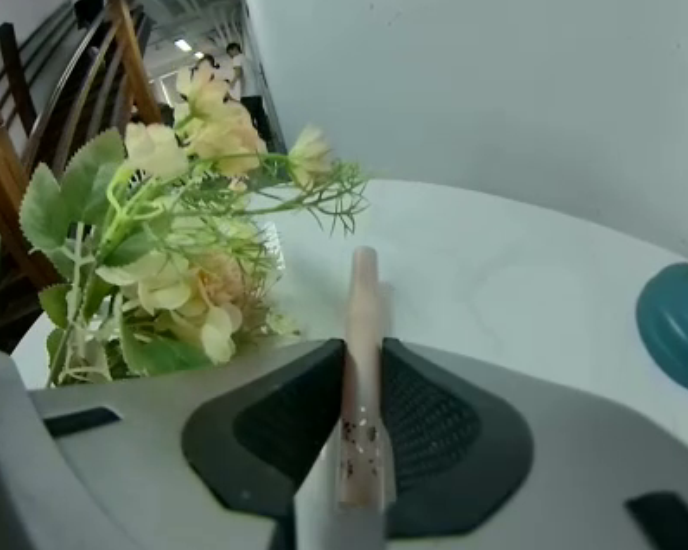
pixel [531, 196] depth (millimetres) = 229
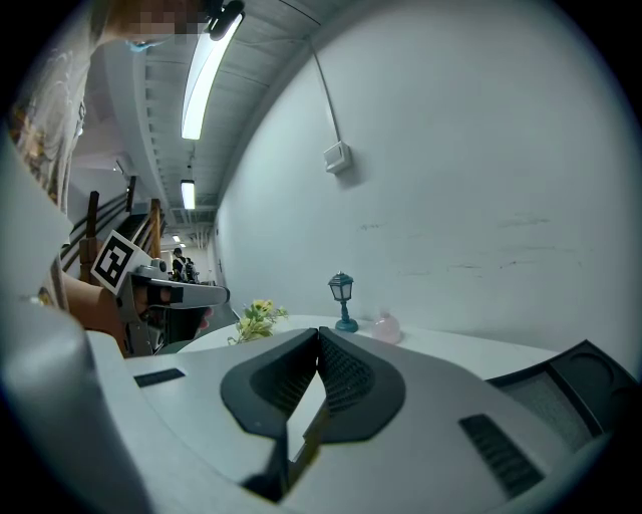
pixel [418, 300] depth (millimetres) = 373
